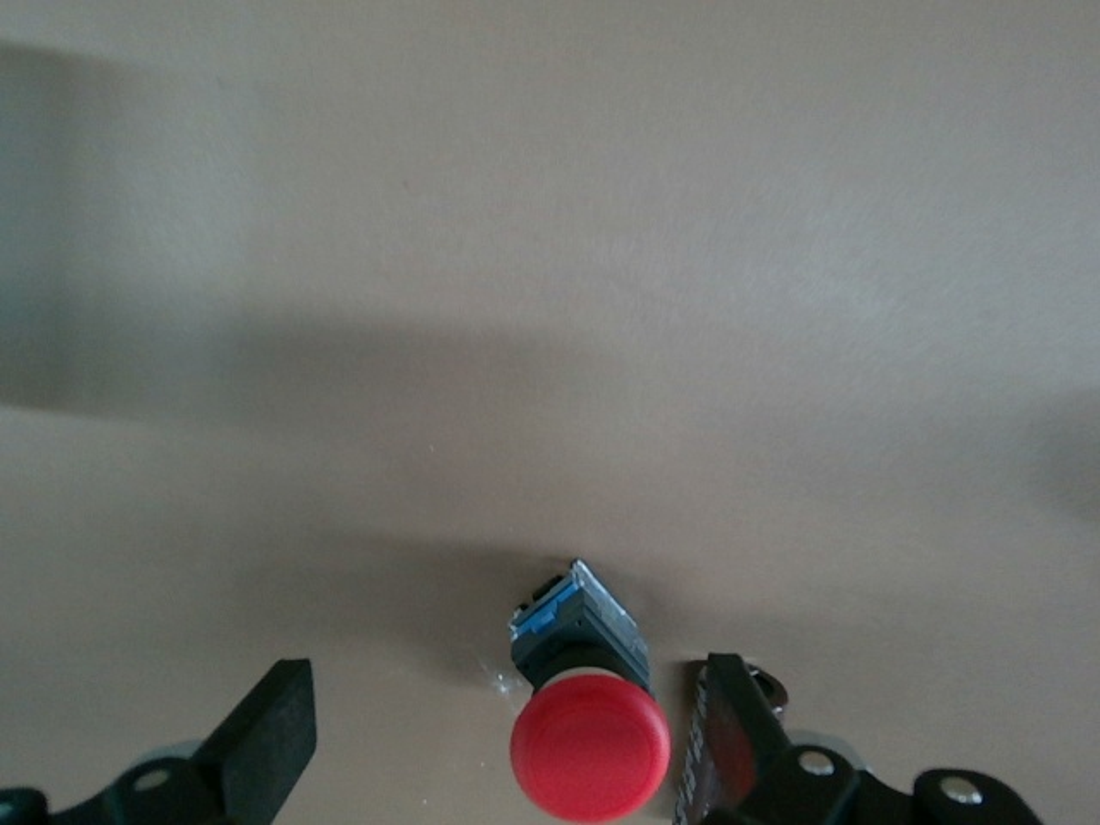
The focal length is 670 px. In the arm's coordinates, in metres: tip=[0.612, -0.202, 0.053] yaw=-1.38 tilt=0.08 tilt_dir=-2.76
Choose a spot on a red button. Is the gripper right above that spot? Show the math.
Red button: pixel (588, 741)
Where the gripper would land: (522, 570)
Error right in the image ≈ 0.018 m
Error up in the image ≈ -0.012 m
Image right, in the arm's axes = (cos(yaw), sin(yaw)) = (cos(-1.38), sin(-1.38)) = (0.190, -0.982)
Image up, in the arm's axes = (-sin(yaw), cos(yaw)) = (0.982, 0.190)
Move = error right * image right + error up * image up = 0.018 * (0.190, -0.982) + (-0.012) * (0.982, 0.190) = (-0.008, -0.020) m
New position = tip + move = (0.612, -0.202) + (-0.008, -0.020) = (0.604, -0.222) m
Distance to move = sqrt((-0.008)^2 + (-0.020)^2) = 0.022 m
Lined up (within 0.02 m)? 0.022 >= 0.02, so no
